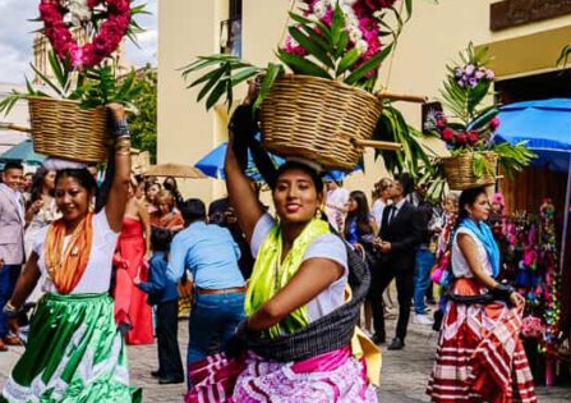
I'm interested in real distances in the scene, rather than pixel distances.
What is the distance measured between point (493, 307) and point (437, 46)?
8872 millimetres

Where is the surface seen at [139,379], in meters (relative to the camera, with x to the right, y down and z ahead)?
(-1.42, 1.73, 10.34)

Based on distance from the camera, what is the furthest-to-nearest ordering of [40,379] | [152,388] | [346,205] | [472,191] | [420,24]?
[420,24] > [346,205] > [152,388] > [472,191] > [40,379]

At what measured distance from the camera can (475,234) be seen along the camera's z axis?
8072 millimetres

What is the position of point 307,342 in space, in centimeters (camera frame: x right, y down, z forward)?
(8, 50, 380)

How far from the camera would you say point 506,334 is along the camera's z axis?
796 centimetres

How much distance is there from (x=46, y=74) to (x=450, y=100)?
12.3ft

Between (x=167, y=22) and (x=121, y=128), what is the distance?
20825 millimetres

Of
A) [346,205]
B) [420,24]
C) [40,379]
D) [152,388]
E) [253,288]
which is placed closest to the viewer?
[253,288]

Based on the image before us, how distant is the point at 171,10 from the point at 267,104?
22.1 meters

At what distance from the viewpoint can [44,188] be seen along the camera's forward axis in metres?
10.9

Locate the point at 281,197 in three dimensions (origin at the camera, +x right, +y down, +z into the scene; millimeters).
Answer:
(-13, -12, 3891)

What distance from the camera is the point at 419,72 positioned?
17.0m

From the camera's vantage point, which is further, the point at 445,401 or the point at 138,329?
the point at 138,329

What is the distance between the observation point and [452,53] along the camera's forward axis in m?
15.9

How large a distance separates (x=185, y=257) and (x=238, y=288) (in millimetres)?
486

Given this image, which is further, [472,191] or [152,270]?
[152,270]

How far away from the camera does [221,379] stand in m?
4.12

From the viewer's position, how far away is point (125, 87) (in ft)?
17.6

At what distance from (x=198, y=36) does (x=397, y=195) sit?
11.9 meters

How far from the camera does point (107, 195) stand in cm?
543

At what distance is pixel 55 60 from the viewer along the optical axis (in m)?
5.41

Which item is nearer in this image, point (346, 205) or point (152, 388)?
point (152, 388)
